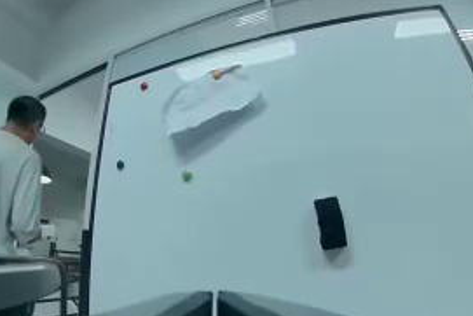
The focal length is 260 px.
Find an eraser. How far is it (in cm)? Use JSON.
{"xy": [332, 226], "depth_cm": 49.4}
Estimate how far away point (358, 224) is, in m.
0.494
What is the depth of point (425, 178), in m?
0.468
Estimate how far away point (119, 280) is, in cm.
65.5
